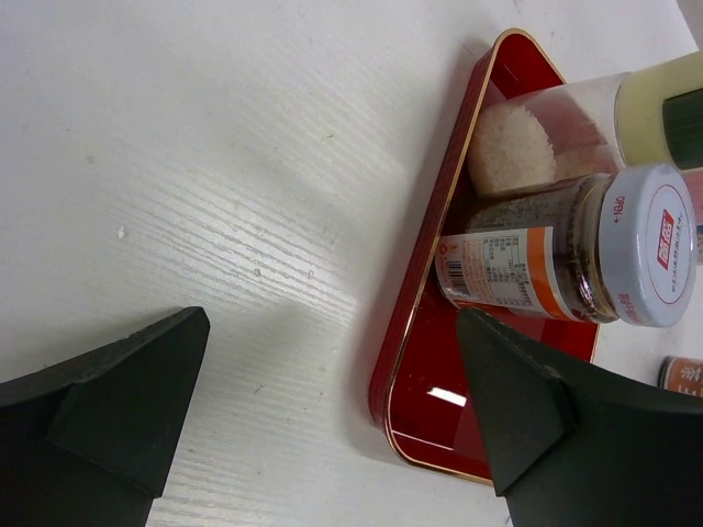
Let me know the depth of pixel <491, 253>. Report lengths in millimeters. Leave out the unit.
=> 184
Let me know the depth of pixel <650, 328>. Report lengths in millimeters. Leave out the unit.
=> 389
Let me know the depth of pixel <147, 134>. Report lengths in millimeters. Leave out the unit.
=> 146
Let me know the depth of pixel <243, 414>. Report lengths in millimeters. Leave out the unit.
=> 164
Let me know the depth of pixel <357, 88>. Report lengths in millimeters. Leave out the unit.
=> 198
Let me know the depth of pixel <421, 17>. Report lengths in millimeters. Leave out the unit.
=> 222
